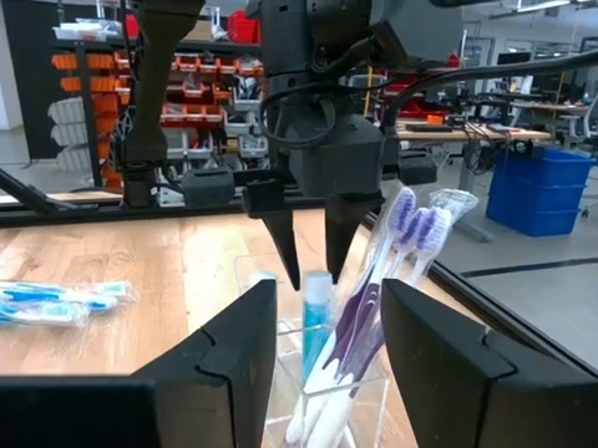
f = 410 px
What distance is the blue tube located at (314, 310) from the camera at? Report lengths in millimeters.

I'd estimate 287 millimeters.

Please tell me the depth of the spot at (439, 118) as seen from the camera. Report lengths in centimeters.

Somewhere near 279.9 centimeters.

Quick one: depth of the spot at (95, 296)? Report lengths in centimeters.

Close to 41.8 centimeters.

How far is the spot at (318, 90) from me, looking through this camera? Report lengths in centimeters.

26.0 centimeters.

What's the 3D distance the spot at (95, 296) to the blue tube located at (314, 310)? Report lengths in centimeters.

roughly 26.2 centimeters

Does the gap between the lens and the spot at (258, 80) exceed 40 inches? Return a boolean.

True

